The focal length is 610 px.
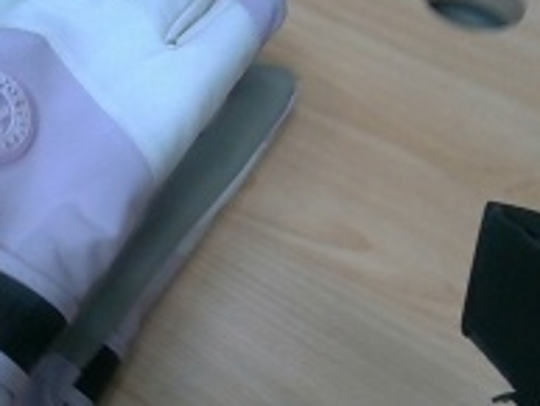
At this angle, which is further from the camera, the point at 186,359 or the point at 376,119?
the point at 376,119

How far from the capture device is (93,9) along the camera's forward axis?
0.190 m

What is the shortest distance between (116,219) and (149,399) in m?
0.067

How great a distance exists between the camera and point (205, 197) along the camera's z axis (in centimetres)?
23.0

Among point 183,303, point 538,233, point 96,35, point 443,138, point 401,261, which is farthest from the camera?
point 443,138

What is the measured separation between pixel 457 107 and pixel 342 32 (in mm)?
67

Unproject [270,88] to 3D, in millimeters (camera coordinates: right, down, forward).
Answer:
(-1, -48, 259)

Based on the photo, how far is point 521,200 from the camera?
0.844ft

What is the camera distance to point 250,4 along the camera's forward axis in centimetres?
21.3

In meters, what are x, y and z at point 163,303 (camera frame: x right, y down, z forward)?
(-0.038, 0.036, 0.213)

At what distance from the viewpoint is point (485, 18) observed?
1.099ft

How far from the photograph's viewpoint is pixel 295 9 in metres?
0.317

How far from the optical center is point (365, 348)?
0.699ft

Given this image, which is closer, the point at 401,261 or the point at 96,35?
the point at 96,35

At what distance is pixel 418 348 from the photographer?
21.5 cm

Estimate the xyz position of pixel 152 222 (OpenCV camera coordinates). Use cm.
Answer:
(-4.3, 0.7, 21.7)

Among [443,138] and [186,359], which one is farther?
[443,138]

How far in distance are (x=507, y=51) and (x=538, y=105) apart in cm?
3.6

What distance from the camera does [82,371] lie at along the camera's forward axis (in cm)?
18.2

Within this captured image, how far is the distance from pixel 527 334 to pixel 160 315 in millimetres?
144

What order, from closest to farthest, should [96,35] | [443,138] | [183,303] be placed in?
[96,35] < [183,303] < [443,138]

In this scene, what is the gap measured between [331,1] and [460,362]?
19.4 cm

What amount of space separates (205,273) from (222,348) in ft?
0.097
